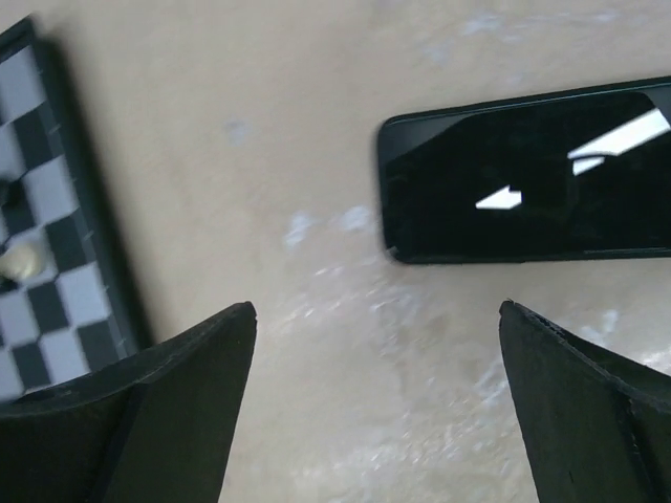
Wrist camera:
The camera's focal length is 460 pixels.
Operator: How far is the spot at (504, 386) from me, looking through this camera?
[1] 2 inches
[2] 9 inches
[3] 4 inches
[4] 1 inch
Robot: 2
Operator: closer one? the spot at (452, 291) / the spot at (57, 379)
[1] the spot at (452, 291)
[2] the spot at (57, 379)
Robot: 1
Operator: For this image, determine the depth of the spot at (213, 346).
[1] 3 inches
[2] 4 inches
[3] 6 inches
Robot: 2
Operator: Given 7 inches, is the spot at (283, 200) nearer the camera than that?
[1] No
[2] Yes
Robot: 1
Operator: Tell me how far into the scene the spot at (434, 440) sits, measured from the camera.
[1] 5 inches
[2] 10 inches
Robot: 2
